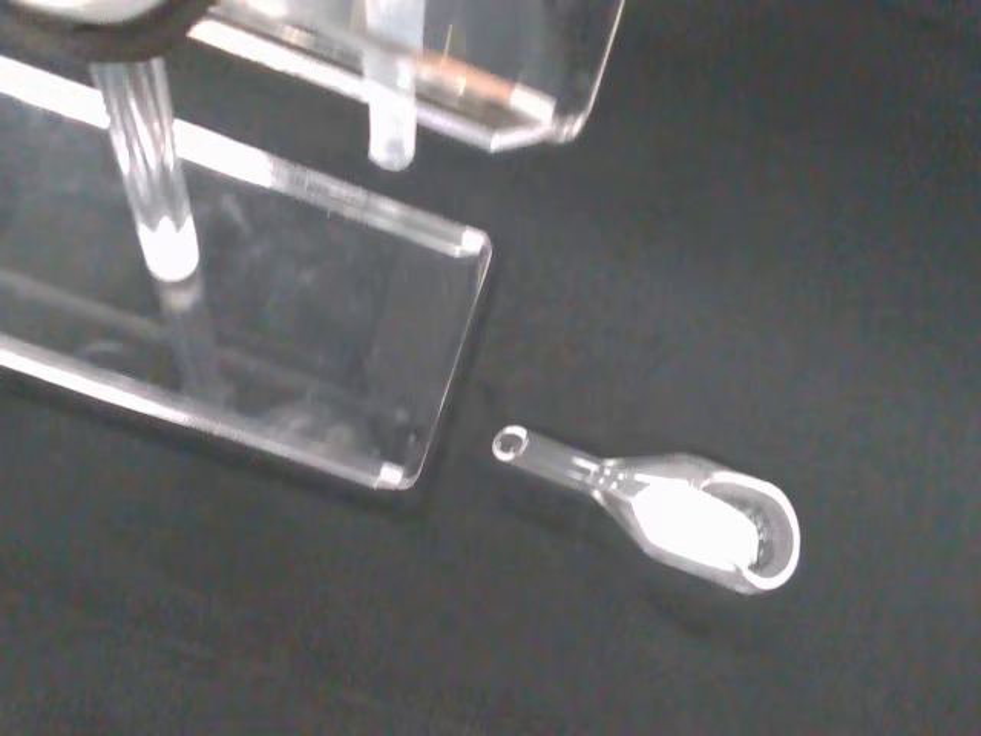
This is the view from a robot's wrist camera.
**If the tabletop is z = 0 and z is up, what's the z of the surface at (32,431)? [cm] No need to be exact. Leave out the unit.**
0

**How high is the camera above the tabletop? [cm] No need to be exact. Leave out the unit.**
30

